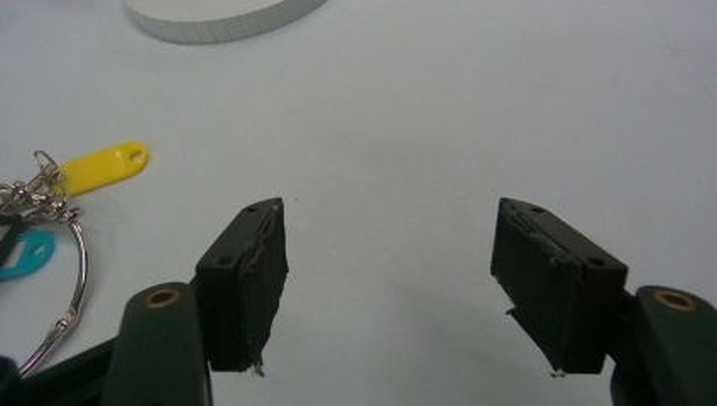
Okay, and how long is the yellow tag (m)?
approx. 0.043 metres
Range to the yellow tag (m)?
approx. 0.187 metres
